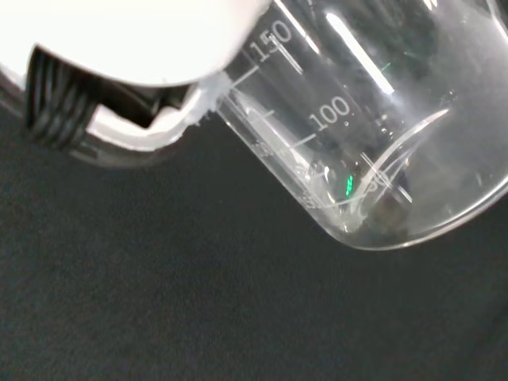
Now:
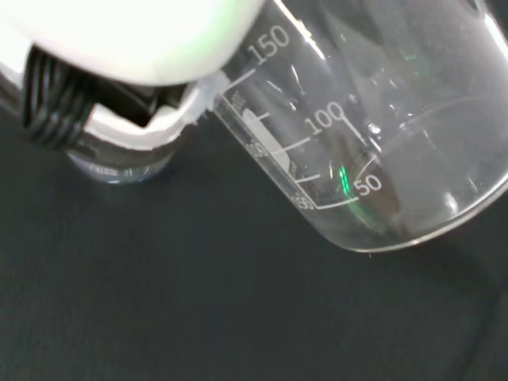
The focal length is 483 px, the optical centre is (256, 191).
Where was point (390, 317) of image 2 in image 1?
[433, 263]
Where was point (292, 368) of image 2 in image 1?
[327, 310]
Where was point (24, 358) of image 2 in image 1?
[38, 286]
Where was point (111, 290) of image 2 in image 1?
[136, 216]
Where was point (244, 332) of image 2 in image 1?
[279, 270]
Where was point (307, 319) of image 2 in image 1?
[346, 260]
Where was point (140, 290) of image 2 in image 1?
[169, 219]
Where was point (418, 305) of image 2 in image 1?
[464, 252]
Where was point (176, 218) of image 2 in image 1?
[210, 140]
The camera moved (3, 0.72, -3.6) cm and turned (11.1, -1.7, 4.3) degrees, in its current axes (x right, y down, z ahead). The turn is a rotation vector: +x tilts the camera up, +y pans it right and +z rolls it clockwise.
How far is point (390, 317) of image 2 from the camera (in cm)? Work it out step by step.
In image 1: (433, 263)
Lens distortion: small
Corrected for the turn = (433, 263) rotated by (-11.1, 1.7, -4.3) degrees = (467, 349)
Shift in x = 467 − 390 = 77 px
Pixels from centre = 467 − 256 = 211 px
Depth = (focal length × move right − pixels from centre × move ahead) ÷ shift = (483 × 3 − 211 × (-3.6)) ÷ 77 = (1449 − (-759.6)) ÷ 77 = 2208.6 ÷ 77 = 28.7 cm
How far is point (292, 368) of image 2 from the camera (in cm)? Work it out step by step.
In image 1: (327, 310)
Lens distortion: small
Corrected for the turn = (327, 310) rotated by (-11.1, 1.7, -4.3) degrees = (360, 410)
Shift in x = 360 − 292 = 68 px
Pixels from centre = 360 − 256 = 104 px
Depth = (focal length × move right − pixels from centre × move ahead) ÷ shift = (483 × 3 − 104 × (-3.6)) ÷ 68 = (1449 − (-374.4)) ÷ 68 = 1823.4 ÷ 68 = 26.8 cm
